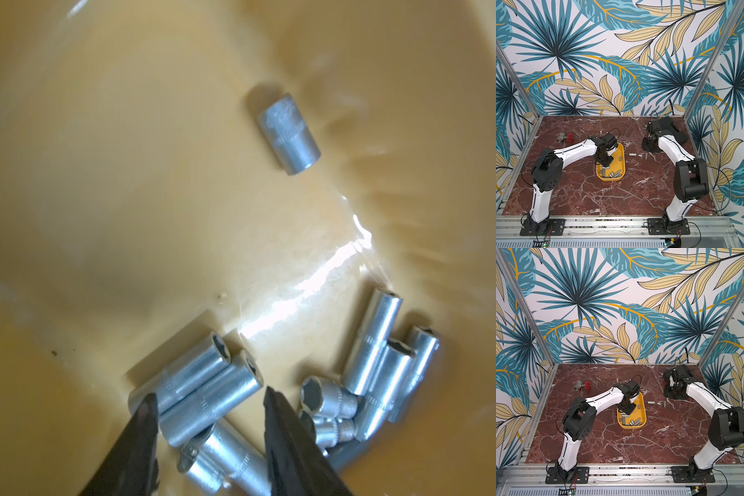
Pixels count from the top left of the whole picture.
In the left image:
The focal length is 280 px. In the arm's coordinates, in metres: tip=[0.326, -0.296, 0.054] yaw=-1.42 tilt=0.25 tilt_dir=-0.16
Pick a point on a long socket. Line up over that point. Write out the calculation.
Long socket: at (203, 405)
Where the gripper would land: (209, 365)
Offset right in the image ≈ -0.003 m
Offset up in the image ≈ -0.018 m
Image right, in the arm's axes = (cos(yaw), sin(yaw)) = (cos(-1.42), sin(-1.42)) = (0.150, -0.989)
Image up, in the arm's axes = (-sin(yaw), cos(yaw)) = (0.989, 0.150)
Move = offset right × image right + offset up × image up = -0.003 × (0.150, -0.989) + (-0.018) × (0.989, 0.150) = (-0.018, 0.000) m
New position = tip + move = (0.326, -0.296) + (-0.018, 0.000) = (0.308, -0.296) m
Length of the move = √((-0.018)² + 0.000²) = 0.018 m
Lined up already (within 0.02 m)? 0.018 < 0.02, so yes
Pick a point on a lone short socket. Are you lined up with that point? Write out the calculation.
Lone short socket: at (289, 136)
Where the gripper would land: (209, 365)
Offset right in the image ≈ 0.029 m
Offset up in the image ≈ 0.084 m
Image right, in the arm's axes = (cos(yaw), sin(yaw)) = (cos(-1.42), sin(-1.42)) = (0.150, -0.989)
Image up, in the arm's axes = (-sin(yaw), cos(yaw)) = (0.989, 0.150)
Move = offset right × image right + offset up × image up = 0.029 × (0.150, -0.989) + 0.084 × (0.989, 0.150) = (0.087, -0.016) m
New position = tip + move = (0.326, -0.296) + (0.087, -0.016) = (0.413, -0.312) m
Length of the move = √(0.087² + (-0.016)²) = 0.088 m
Lined up (within 0.02 m)? 0.088 ≥ 0.02, so no
